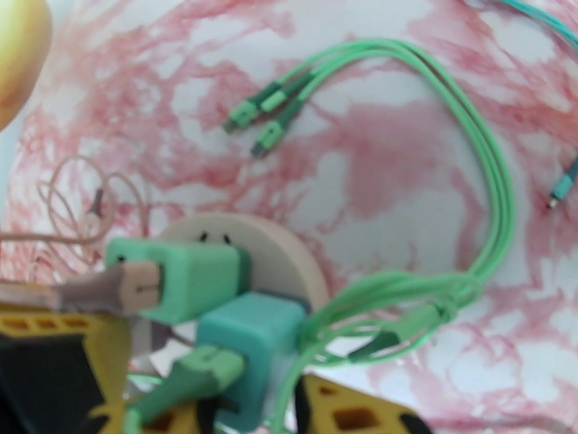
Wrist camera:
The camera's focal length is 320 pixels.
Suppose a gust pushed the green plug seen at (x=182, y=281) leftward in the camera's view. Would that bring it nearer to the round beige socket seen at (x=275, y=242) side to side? no
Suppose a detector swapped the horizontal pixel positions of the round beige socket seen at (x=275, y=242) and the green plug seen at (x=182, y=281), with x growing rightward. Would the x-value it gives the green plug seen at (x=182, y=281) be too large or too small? too large
